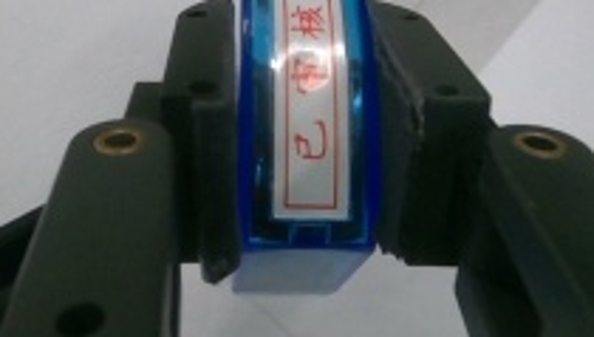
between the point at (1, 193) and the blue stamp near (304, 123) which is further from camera The point at (1, 193).
